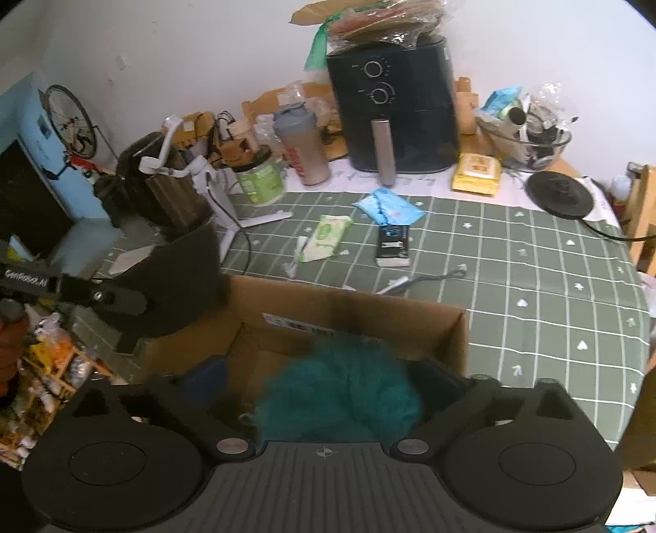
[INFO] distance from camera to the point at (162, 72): 102.5 cm
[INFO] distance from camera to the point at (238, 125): 57.7 cm
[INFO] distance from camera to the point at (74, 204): 298.2 cm
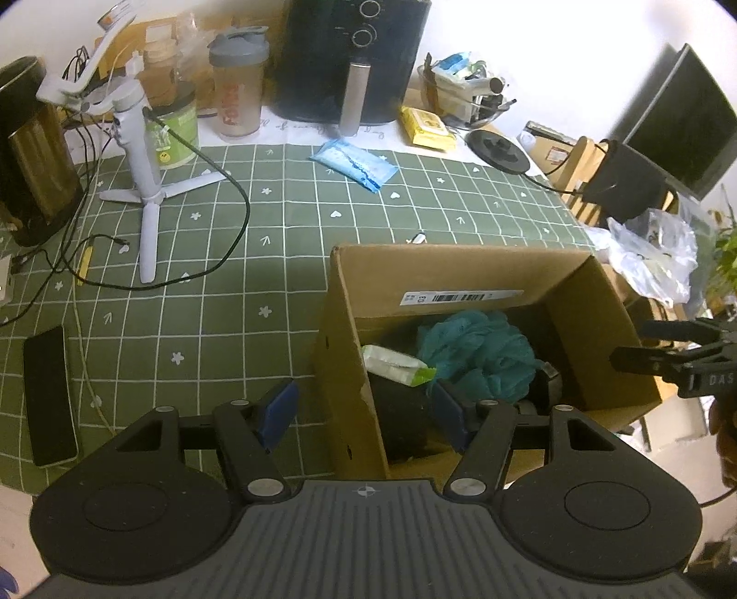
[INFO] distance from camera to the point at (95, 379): 27.5 cm
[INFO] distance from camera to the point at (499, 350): 26.6 cm
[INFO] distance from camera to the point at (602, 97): 82.4 cm
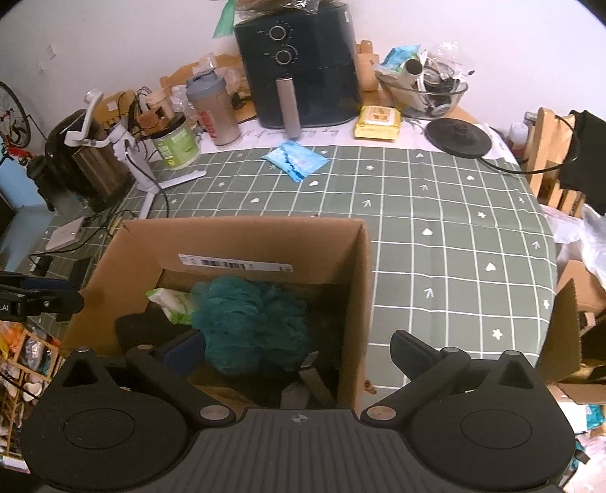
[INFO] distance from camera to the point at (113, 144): 42.9 cm
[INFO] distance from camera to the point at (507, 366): 7.2 cm
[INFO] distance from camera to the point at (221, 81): 49.7 cm
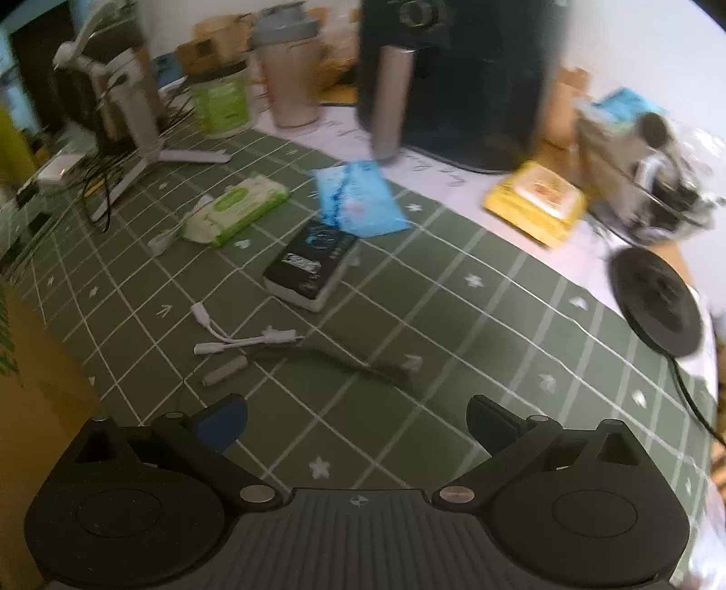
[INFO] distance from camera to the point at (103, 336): 25.2 cm
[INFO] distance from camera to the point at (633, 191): 25.2 cm
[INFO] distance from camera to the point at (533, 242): 31.3 cm
